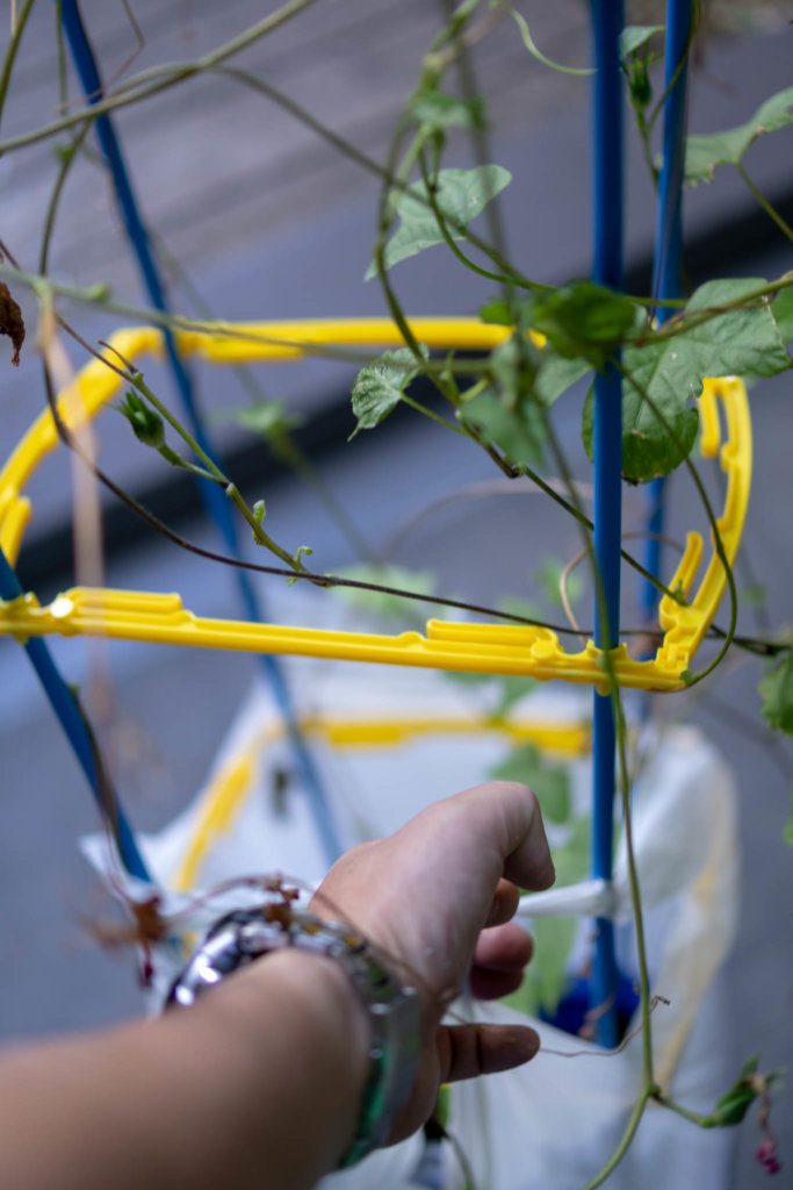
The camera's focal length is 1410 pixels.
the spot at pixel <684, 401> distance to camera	50 centimeters
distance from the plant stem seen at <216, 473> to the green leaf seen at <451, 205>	13 centimeters
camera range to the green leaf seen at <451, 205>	51 centimeters
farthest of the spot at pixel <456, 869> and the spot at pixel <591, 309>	the spot at pixel <456, 869>
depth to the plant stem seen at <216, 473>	52 centimeters
